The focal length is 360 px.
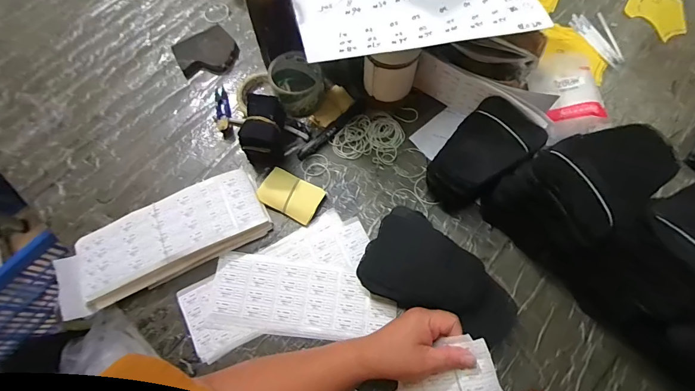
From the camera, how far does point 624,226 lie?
37.2cm

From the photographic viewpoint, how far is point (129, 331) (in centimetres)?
88.3

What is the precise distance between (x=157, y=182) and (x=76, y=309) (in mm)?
203

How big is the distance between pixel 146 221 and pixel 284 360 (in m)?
0.273

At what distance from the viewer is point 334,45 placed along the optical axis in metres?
0.438

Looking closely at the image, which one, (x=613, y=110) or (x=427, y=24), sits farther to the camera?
(x=613, y=110)

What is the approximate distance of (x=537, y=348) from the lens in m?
0.472

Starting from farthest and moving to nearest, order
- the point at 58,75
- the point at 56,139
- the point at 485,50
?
the point at 58,75
the point at 56,139
the point at 485,50

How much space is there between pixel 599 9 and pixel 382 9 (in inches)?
19.10

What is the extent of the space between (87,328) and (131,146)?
57.6 centimetres

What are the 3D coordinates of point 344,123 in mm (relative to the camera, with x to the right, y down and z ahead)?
(-5, -120, 598)

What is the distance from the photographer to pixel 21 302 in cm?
72.7

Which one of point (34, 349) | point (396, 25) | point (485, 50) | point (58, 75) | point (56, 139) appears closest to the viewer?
point (396, 25)

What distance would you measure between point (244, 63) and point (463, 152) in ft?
1.403

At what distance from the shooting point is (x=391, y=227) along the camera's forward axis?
1.639 feet

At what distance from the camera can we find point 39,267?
2.339 feet

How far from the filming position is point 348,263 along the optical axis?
51.6cm

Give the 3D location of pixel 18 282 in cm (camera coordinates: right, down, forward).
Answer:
(-64.1, 17.0, 69.6)

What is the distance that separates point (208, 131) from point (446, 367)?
490 mm

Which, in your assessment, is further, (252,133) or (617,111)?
(617,111)

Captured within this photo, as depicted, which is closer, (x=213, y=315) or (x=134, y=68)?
(x=213, y=315)

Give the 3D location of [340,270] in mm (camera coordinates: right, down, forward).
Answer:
(-11, 107, 512)

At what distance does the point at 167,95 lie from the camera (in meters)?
0.627
